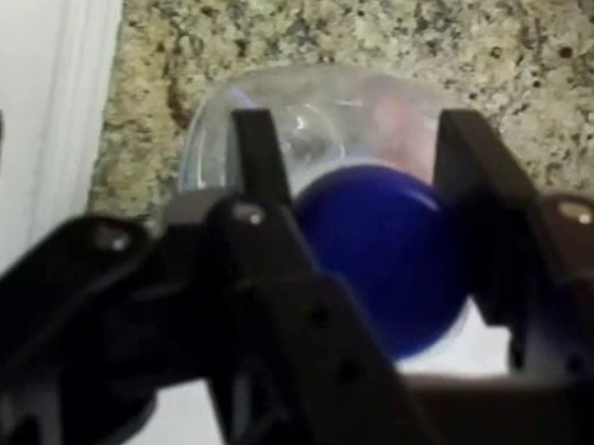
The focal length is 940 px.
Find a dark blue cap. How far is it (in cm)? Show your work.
Location: (373, 220)
Edge pixels: (333, 173), (451, 326)
Span in pixels = sqrt((451 - 333)^2 + (326 - 173)^2) = 193 px
True span ≈ 3.0 cm
Depth = focal length * true span / span in pixels = 940 * 3.0 / 193 = 14.6 cm
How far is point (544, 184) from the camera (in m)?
0.54
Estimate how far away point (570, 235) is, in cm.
12.2
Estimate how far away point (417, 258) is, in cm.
14.7
